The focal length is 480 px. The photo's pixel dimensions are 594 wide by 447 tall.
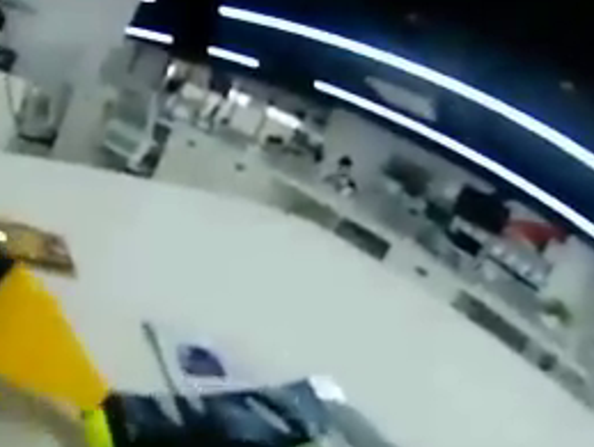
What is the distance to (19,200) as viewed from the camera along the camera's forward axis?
33.0 cm

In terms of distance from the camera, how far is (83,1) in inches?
157.72

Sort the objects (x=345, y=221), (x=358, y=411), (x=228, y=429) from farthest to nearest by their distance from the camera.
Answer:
(x=345, y=221), (x=358, y=411), (x=228, y=429)

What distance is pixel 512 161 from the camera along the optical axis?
4908 mm

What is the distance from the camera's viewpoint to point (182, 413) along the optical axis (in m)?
0.177

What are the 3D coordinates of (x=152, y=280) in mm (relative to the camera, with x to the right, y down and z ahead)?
(-95, 37, 304)

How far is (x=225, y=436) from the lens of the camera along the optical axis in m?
0.176

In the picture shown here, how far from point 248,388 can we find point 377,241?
2425 mm

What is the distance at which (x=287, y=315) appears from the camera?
0.373m

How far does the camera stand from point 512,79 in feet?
13.123

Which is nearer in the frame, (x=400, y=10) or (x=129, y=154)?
(x=129, y=154)

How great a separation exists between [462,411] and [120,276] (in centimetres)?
29.6

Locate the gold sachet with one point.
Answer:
(26, 251)

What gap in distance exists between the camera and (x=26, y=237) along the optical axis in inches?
10.61

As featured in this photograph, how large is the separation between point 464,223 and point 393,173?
944mm

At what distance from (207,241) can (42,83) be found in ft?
14.303

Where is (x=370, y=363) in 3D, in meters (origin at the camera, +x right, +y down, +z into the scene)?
(0.060, 0.107, 0.366)

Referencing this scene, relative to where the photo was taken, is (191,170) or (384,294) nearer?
(384,294)
